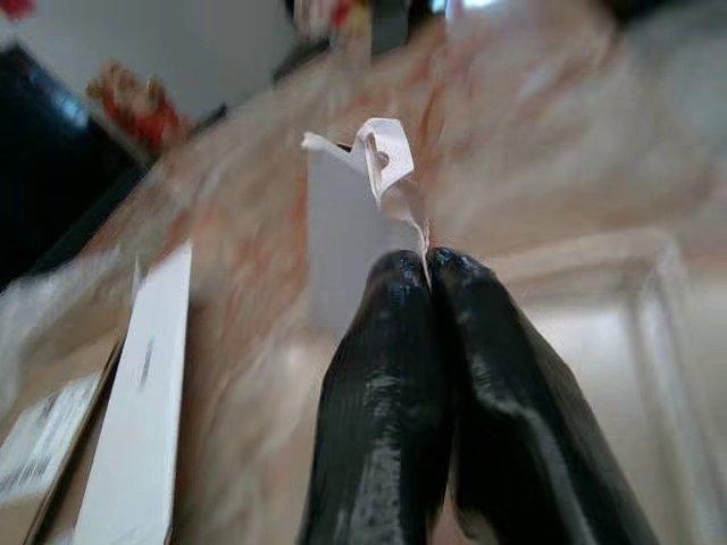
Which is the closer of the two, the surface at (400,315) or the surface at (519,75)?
the surface at (400,315)
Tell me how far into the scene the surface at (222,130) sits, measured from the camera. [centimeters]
69.6 centimeters
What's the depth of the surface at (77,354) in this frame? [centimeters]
40.9 centimeters
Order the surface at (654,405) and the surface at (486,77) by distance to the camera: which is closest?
the surface at (654,405)
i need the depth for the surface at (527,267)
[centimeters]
21.6 centimeters
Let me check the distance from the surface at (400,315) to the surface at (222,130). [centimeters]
69.8 centimeters
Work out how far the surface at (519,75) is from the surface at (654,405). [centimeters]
25.6 centimeters
